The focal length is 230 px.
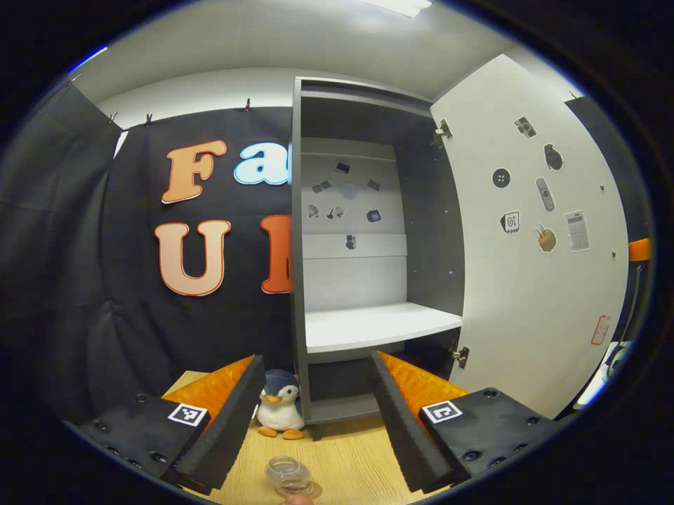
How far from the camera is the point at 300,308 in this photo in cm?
33.4

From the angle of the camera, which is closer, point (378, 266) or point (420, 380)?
point (420, 380)

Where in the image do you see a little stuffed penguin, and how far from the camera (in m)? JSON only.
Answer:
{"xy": [281, 414], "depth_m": 0.381}

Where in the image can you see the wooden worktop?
(349, 459)

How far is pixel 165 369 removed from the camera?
64.0 cm

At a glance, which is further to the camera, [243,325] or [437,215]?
[243,325]

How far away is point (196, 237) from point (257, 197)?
0.27 m

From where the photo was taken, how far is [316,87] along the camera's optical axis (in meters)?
0.41

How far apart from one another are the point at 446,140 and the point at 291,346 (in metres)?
0.87

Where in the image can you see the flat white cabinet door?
(540,281)

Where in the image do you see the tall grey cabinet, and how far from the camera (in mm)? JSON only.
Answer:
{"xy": [314, 210], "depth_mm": 643}

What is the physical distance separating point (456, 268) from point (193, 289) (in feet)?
2.69

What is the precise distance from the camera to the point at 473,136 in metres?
0.35

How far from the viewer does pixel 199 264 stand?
26.74 inches

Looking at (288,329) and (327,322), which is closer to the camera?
(327,322)

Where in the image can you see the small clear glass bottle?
(289, 475)

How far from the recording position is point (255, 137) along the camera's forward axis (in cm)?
78.5

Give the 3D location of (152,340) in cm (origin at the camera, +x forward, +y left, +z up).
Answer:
(64.0, 76.8, -43.3)

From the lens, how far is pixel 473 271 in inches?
15.78

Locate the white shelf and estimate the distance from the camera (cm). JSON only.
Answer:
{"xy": [378, 326], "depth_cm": 42.8}

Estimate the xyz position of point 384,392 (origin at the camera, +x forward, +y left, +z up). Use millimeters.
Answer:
(99, -29, -87)

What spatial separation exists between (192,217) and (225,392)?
2.606 ft

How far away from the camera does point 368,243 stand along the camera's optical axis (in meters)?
0.65
